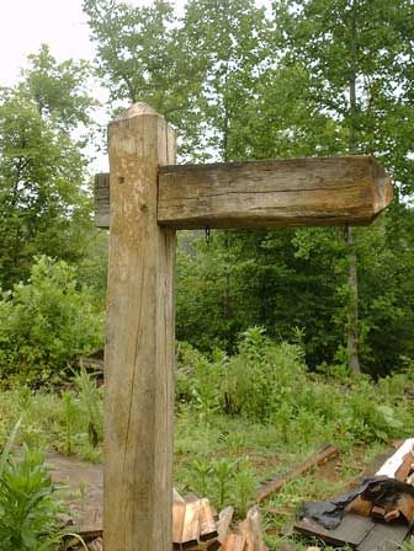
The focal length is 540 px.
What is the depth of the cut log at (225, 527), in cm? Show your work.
Edges: (228, 506), (220, 543)
Physical size ≈ 22.2 cm
Apparent size = √((228 − 220)² + (543 − 506)²) = 38 px
Depth = focal length × physical size / apparent size = 540 × 22.2 / 38 = 315.5 cm
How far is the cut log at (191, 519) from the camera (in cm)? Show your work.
Edges: (192, 495), (189, 542)
Physical size ≈ 25.9 cm
Apparent size = √((192 − 189)² + (542 − 495)²) = 47 px
Depth = focal length × physical size / apparent size = 540 × 25.9 / 47 = 297.6 cm
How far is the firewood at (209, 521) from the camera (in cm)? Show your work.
Edges: (206, 497), (206, 539)
Physical size ≈ 22.8 cm
Apparent size = 539 − 497 = 42 px
Depth = focal length × physical size / apparent size = 540 × 22.8 / 42 = 293.1 cm
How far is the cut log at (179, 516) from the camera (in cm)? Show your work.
Edges: (176, 489), (175, 544)
Physical size ≈ 30.6 cm
Apparent size = √((176 − 175)² + (544 − 489)²) = 55 px
Depth = focal length × physical size / apparent size = 540 × 30.6 / 55 = 300.4 cm
